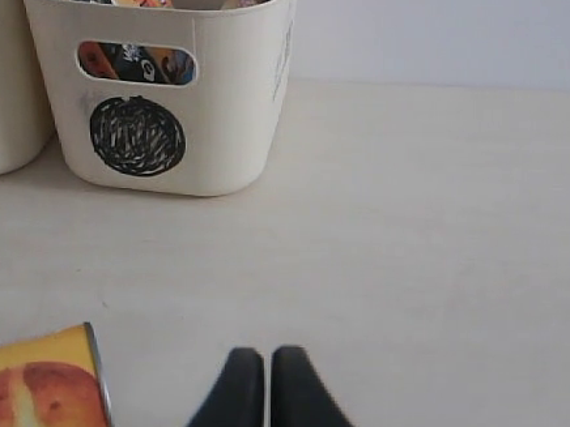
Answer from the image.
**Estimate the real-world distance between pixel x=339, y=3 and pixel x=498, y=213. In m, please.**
0.268m

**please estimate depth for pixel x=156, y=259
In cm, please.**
42.1cm

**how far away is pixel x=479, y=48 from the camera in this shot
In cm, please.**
63.8cm

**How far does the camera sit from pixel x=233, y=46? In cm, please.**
40.3cm

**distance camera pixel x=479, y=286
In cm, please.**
41.2cm

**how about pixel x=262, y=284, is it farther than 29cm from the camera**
yes

